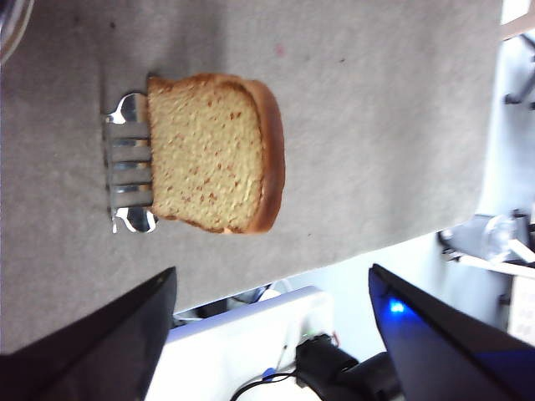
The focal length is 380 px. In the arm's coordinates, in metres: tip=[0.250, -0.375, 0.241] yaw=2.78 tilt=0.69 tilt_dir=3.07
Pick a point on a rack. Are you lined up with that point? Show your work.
Rack: at (130, 170)
Spot straight below the gripper: (100, 197)
Offset right in the image ≈ 0.025 m
Offset up in the image ≈ 0.020 m
Image right, in the arm's axes = (cos(yaw), sin(yaw)) = (cos(2.78), sin(2.78)) = (-0.935, 0.354)
Image up, in the arm's axes = (-sin(yaw), cos(yaw)) = (-0.354, -0.935)
Move = offset right × image right + offset up × image up = 0.025 × (-0.935, 0.354) + 0.020 × (-0.354, -0.935) = (-0.030, -0.010) m
New position = tip + move = (0.250, -0.375) + (-0.030, -0.010) = (0.220, -0.385) m
Distance to move = √((-0.030)² + (-0.010)²) = 0.032 m
Lined up (within 0.02 m)? 0.032 ≥ 0.02, so no
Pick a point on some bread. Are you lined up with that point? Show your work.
Bread: at (208, 149)
Spot straight below the gripper: (100, 197)
Offset right in the image ≈ 0.052 m
Offset up in the image ≈ 0.039 m
Image right, in the arm's axes = (cos(yaw), sin(yaw)) = (cos(2.78), sin(2.78)) = (-0.935, 0.354)
Image up, in the arm's axes = (-sin(yaw), cos(yaw)) = (-0.354, -0.935)
Move = offset right × image right + offset up × image up = 0.052 × (-0.935, 0.354) + 0.039 × (-0.354, -0.935) = (-0.062, -0.018) m
New position = tip + move = (0.250, -0.375) + (-0.062, -0.018) = (0.188, -0.393) m
Distance to move = √((-0.062)² + (-0.018)²) = 0.065 m
Lined up (within 0.02 m)? 0.065 ≥ 0.02, so no
